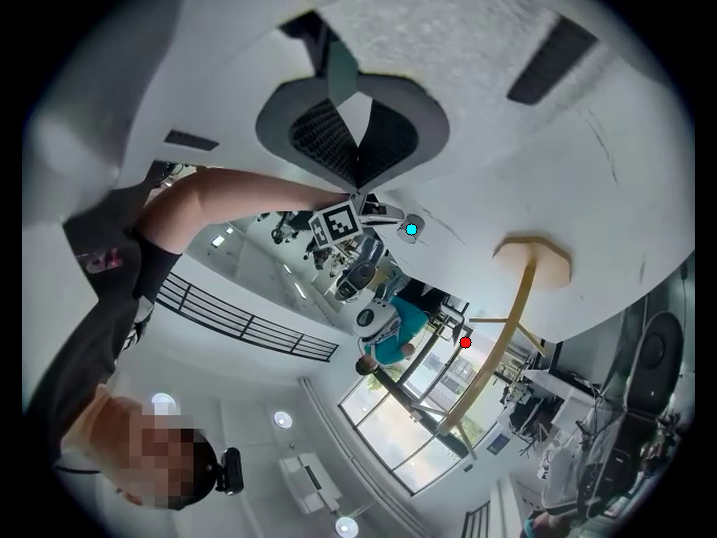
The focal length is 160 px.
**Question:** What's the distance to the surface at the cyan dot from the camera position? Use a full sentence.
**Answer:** The z-distance from the camera to the surface at the cyan dot is 0.36 meters.

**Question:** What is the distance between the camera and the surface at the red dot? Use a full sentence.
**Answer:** Along the camera's viewing axis, the surface at the red dot is 3.41 meters out.

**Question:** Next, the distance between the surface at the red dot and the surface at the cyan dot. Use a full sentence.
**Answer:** The vector from the surface at the red dot to the surface at the cyan dot has a length of 4.43 meters.

